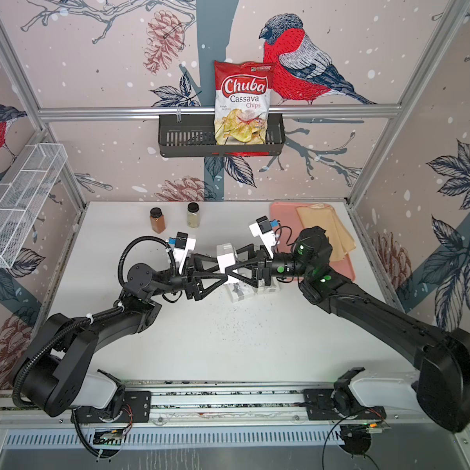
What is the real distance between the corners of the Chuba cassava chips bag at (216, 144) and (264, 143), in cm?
15.5
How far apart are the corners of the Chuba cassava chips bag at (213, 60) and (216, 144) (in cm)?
24.0
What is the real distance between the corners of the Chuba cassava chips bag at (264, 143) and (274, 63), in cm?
23.0
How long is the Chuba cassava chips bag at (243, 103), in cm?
24.2
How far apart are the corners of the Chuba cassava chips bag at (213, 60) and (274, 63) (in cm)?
18.0
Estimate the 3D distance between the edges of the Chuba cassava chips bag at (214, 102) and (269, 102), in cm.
16.4
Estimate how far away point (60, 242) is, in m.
1.15
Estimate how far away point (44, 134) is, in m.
0.96
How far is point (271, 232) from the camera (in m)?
0.64
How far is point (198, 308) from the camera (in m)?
0.91
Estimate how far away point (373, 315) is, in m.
0.51
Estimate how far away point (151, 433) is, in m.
0.72
